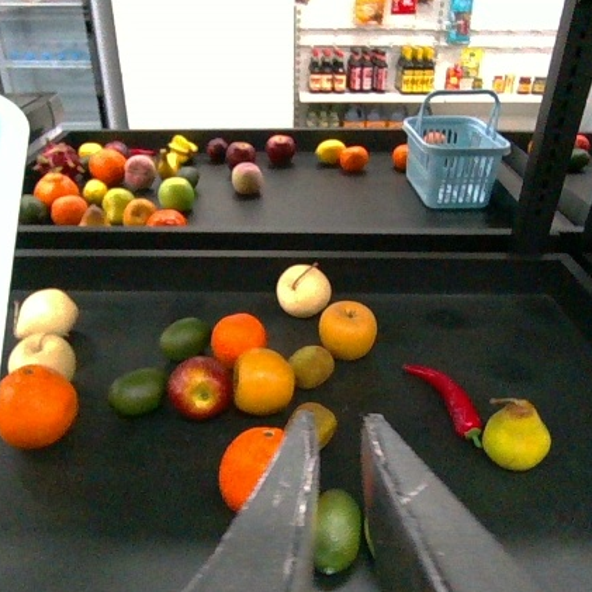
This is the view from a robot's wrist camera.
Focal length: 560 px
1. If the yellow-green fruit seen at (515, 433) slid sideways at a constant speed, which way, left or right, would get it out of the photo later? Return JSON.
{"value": "left"}
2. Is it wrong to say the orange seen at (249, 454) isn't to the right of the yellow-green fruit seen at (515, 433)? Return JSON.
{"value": "no"}
